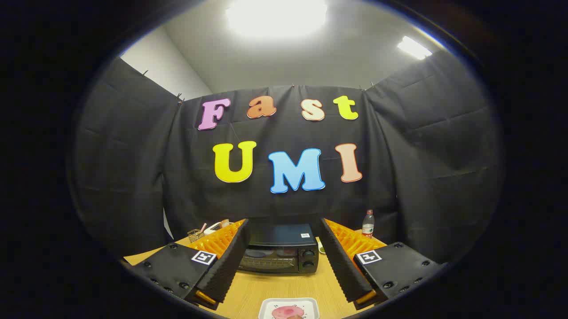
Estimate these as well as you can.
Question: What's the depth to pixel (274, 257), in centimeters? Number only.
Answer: 34.7

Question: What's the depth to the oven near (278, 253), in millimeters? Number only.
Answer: 353

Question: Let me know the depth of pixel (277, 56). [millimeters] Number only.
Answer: 1394

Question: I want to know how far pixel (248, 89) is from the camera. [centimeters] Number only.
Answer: 110.3

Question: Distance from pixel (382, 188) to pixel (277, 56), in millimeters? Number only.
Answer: 2114

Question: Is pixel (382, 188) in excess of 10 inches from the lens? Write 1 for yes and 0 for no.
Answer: 1

